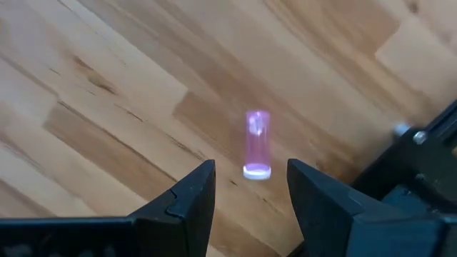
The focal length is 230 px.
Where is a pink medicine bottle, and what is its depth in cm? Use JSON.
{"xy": [257, 143], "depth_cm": 23.9}
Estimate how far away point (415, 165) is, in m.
0.215
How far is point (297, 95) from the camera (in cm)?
22.5
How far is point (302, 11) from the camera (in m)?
0.205
